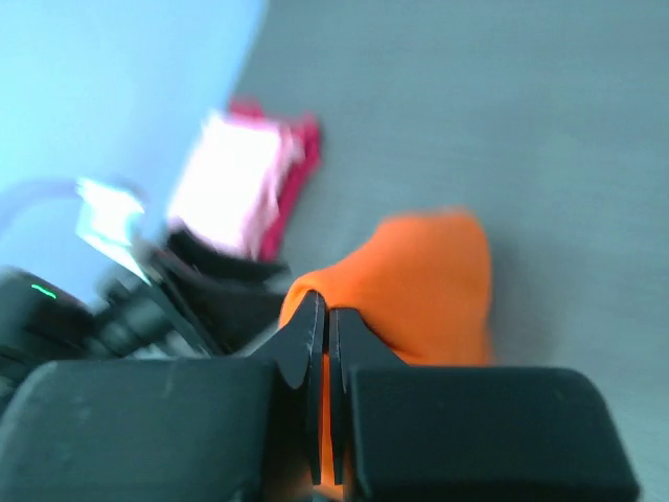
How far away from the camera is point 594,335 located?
34.8cm

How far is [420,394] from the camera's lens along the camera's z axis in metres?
0.033

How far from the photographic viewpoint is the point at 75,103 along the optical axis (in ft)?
2.057

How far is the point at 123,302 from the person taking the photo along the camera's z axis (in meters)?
0.334

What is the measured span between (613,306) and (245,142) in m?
0.498

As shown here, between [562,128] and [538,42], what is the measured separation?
0.360 ft

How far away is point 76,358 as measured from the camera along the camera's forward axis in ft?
1.029

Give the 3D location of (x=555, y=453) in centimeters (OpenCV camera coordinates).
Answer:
(1.6, 1.5, 3.0)

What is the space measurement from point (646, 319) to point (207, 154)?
599mm

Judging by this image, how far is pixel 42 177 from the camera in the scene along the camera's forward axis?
0.620 metres

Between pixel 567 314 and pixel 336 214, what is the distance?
11.50 inches

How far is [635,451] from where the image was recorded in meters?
0.314

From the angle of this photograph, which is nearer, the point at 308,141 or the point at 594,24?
the point at 594,24

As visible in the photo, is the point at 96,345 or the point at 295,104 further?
the point at 295,104

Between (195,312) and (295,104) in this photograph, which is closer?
(195,312)

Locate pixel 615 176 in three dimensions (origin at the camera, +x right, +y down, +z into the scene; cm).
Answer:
(25.3, -6.7, 36.8)

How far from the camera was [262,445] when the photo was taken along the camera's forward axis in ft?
0.120

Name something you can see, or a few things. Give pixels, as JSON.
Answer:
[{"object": "orange cloth", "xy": [429, 277]}]
